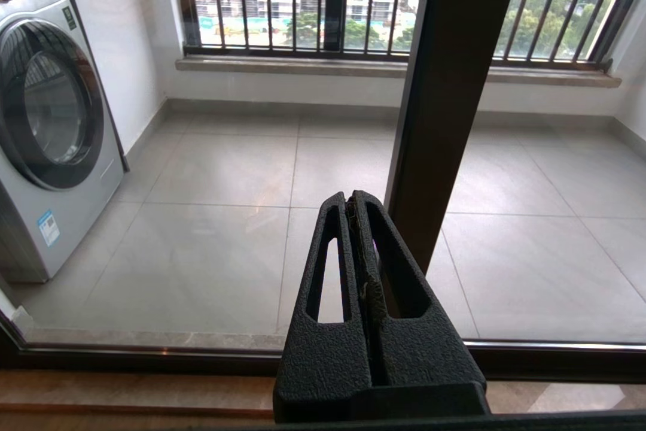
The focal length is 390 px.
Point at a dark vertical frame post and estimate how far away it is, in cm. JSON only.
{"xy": [449, 64], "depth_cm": 50.1}
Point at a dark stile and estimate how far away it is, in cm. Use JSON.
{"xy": [542, 21], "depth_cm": 198.8}
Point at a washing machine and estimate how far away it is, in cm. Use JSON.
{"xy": [37, 157], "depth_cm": 109.2}
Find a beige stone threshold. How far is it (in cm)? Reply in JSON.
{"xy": [210, 63], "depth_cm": 205.4}
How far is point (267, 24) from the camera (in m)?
2.13
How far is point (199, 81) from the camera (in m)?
2.12
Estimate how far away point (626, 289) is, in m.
1.32
